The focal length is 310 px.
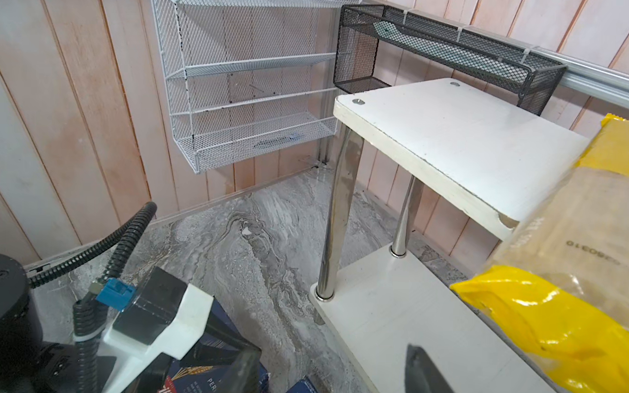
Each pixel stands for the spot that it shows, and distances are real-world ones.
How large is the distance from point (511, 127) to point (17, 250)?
2.569ft

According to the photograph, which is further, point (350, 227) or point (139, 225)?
point (350, 227)

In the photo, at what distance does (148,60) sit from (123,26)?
57 mm

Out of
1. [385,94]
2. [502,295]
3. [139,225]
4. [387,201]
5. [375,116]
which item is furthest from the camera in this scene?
[387,201]

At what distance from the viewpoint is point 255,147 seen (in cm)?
60.7

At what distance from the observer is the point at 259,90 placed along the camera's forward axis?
0.667 metres

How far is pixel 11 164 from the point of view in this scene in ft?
1.651

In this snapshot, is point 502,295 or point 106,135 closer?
point 502,295

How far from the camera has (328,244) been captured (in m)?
0.400

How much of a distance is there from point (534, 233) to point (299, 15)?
644 mm

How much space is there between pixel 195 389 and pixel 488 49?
57.6cm

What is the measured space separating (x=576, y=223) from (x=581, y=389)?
0.225 feet

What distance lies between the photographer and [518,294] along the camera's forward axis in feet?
0.377

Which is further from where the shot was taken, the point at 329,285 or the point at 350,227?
the point at 350,227

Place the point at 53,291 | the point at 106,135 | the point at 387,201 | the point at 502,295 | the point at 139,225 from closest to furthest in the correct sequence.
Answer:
the point at 502,295
the point at 139,225
the point at 53,291
the point at 106,135
the point at 387,201

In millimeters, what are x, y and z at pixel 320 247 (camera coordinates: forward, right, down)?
(623, 13, 94)

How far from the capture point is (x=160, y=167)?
646mm

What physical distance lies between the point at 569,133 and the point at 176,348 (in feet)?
1.261

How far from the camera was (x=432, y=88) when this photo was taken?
13.90 inches

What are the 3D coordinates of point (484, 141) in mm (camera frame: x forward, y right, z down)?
(262, 148, -45)

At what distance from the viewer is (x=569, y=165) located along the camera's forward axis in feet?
0.803

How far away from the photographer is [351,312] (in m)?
0.448

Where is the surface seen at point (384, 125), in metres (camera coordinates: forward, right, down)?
(0.262, 0.060, -0.057)
